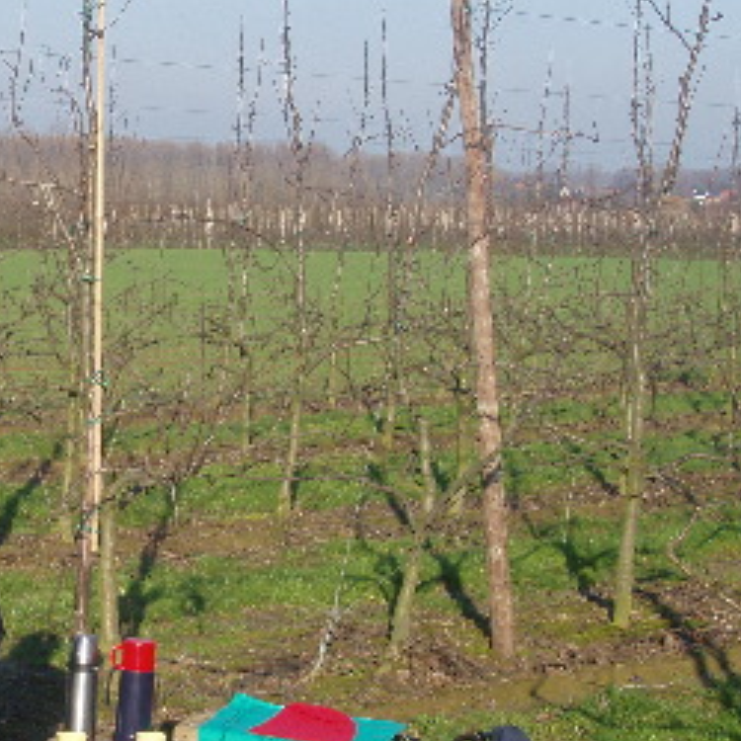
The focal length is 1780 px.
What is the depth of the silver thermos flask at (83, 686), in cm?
628.5
